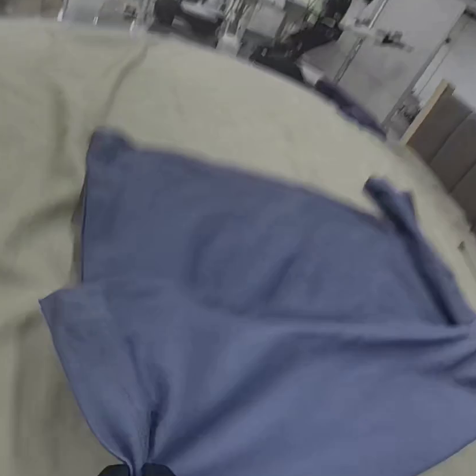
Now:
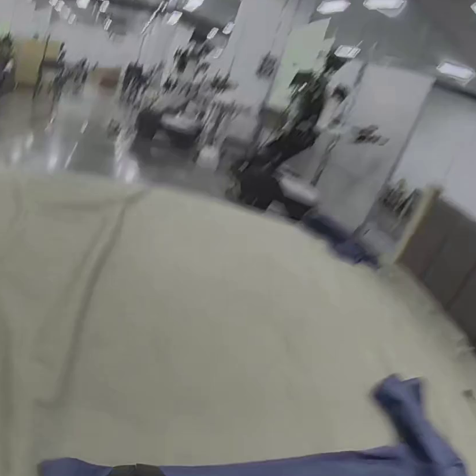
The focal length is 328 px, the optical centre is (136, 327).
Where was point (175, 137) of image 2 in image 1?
[195, 23]
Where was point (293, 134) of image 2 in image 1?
[317, 28]
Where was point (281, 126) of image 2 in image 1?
[305, 18]
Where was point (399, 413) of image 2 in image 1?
[387, 202]
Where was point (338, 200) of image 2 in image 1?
[360, 99]
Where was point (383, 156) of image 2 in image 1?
[408, 64]
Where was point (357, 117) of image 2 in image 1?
[384, 23]
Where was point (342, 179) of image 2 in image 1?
[365, 80]
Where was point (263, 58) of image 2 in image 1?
out of view
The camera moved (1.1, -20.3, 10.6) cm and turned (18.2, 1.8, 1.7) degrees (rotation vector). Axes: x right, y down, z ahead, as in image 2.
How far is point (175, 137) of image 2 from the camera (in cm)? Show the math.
In image 1: (195, 23)
Lens distortion: too large to triangulate
Depth by eye ~ 351.1 cm
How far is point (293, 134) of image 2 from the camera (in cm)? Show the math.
In image 1: (317, 28)
Lens distortion: too large to triangulate
Depth by eye ~ 208.8 cm
